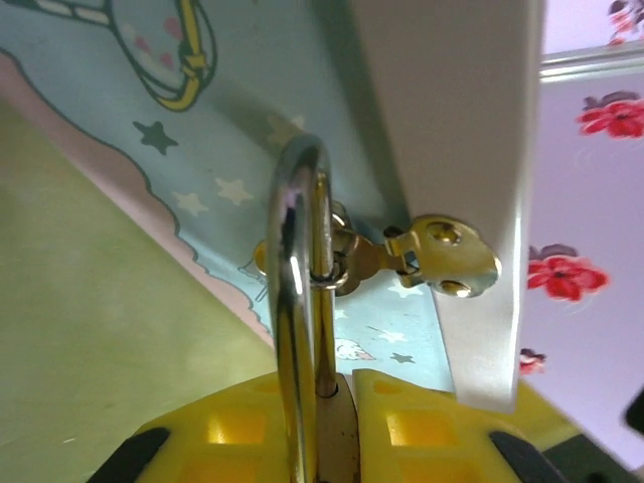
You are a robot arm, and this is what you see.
[INFO] more distant of the surface at <89, 219> / the surface at <191, 278>: surface at <191, 278>
[INFO] closer one (the surface at <635, 137>, the surface at <452, 422>): surface at <452, 422>
[INFO] distance camera to the surface at <86, 202> (centimeters): 7.7
[INFO] lens-to-surface at <342, 244> distance (centimeters): 7.0
[INFO] the surface at <566, 411> z distance from camera (centimeters): 54.0
